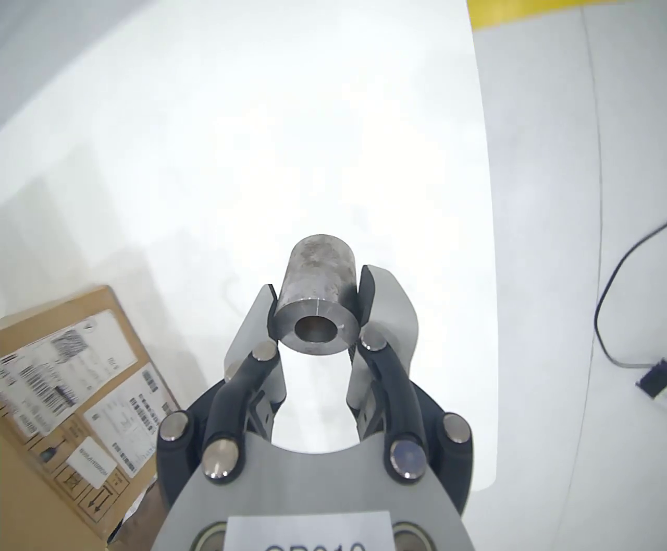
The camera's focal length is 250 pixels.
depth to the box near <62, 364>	23.2 cm
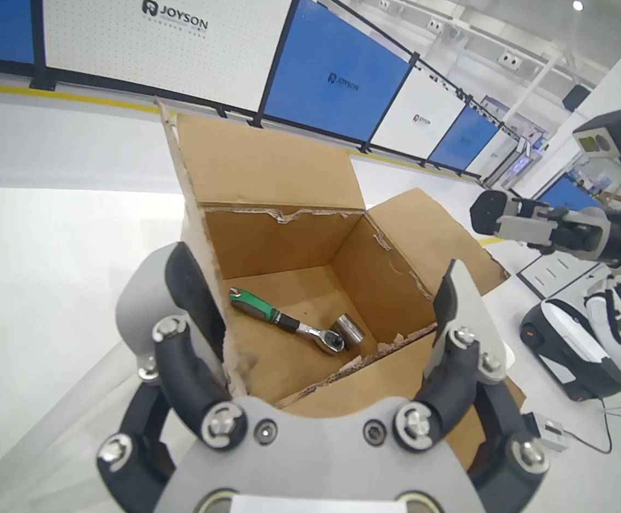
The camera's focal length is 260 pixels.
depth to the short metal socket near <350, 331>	43.0 cm
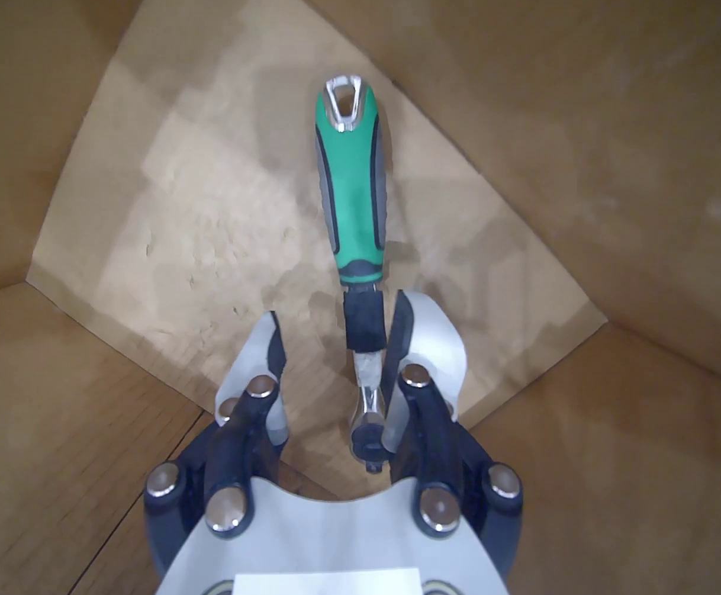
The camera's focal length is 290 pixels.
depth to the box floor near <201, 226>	14.7 cm
